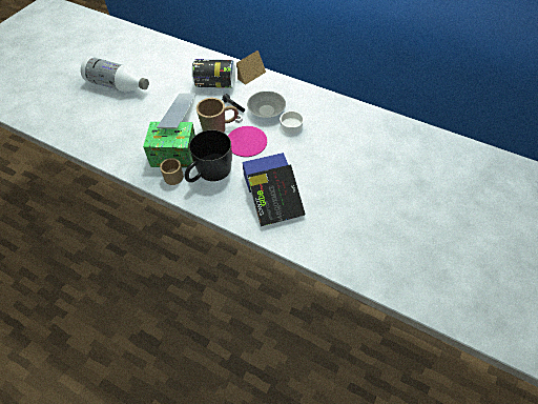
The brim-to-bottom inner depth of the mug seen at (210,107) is 7.1 cm.
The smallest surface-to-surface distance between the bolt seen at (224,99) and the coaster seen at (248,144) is 4.6 cm.
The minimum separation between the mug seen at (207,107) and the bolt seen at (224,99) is 3.8 cm.
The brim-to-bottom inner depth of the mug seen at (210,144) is 7.5 cm.
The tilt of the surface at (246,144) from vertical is 90°.
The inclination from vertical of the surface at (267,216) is 65°.
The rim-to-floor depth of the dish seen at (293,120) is 2.0 cm.
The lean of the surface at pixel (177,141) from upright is 89°.
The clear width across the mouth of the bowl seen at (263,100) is 9.6 cm.
